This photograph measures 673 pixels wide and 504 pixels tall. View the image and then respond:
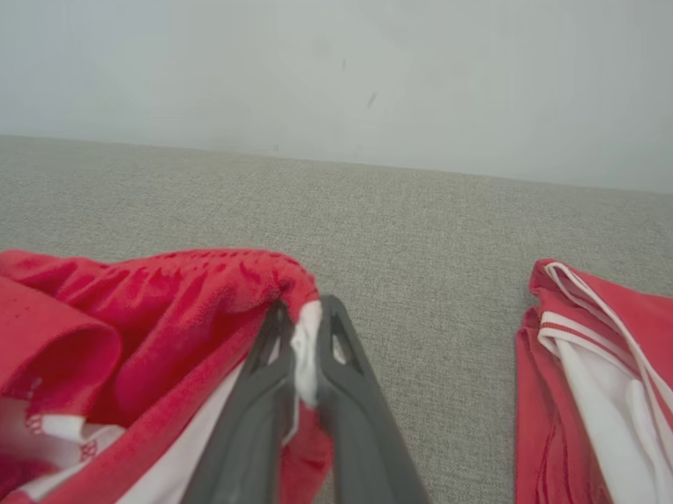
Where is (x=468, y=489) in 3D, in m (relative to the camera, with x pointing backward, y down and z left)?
(-0.153, 0.085, -0.047)

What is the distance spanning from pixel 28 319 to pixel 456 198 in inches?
10.86

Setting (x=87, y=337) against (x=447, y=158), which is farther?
(x=447, y=158)

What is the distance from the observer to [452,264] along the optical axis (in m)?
0.246

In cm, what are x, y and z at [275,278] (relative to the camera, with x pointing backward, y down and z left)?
(-9.0, 0.6, 1.3)

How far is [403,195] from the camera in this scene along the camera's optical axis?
1.038 feet

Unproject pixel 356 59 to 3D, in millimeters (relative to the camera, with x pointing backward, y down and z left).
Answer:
(-461, -204, -20)

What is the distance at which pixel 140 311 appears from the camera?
94mm

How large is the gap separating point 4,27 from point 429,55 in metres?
0.521

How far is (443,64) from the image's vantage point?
447 mm

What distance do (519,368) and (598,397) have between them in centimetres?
3.5

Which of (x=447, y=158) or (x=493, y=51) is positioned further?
(x=447, y=158)

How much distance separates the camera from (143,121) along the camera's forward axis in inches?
22.06

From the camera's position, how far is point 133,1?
0.466 metres

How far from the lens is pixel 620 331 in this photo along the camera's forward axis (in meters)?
0.172

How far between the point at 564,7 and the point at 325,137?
26.9 centimetres

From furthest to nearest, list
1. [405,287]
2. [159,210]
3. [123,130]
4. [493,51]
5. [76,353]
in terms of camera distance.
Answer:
[123,130] → [493,51] → [159,210] → [405,287] → [76,353]

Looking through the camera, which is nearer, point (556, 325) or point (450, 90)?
point (556, 325)

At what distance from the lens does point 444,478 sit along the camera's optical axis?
0.512ft

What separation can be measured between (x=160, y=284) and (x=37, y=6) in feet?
1.932

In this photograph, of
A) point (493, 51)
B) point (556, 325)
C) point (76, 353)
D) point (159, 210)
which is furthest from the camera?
point (493, 51)

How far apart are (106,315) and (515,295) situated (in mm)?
197

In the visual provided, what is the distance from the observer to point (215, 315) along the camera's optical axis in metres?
0.091
